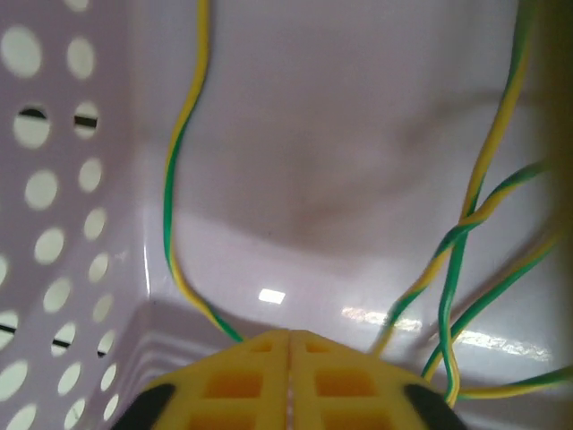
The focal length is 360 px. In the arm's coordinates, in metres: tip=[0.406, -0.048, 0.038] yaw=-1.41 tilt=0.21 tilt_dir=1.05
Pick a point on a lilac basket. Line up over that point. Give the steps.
Lilac basket: pixel (54, 225)
Where the gripper would land: (303, 291)
Error right in the image ≈ -0.061 m
Error up in the image ≈ 0.032 m
Image right, in the arm's axes = (cos(yaw), sin(yaw)) = (cos(-1.41), sin(-1.41)) = (0.160, -0.987)
Image up, in the arm's axes = (-sin(yaw), cos(yaw)) = (0.987, 0.160)
Move = error right × image right + error up × image up = -0.061 × (0.160, -0.987) + 0.032 × (0.987, 0.160) = (0.022, 0.065) m
New position = tip + move = (0.406, -0.048) + (0.022, 0.065) = (0.428, 0.017) m
Length of the move = √(0.022² + 0.065²) = 0.069 m
Lined up before moving (within 0.02 m)? 0.069 ≥ 0.02, so no
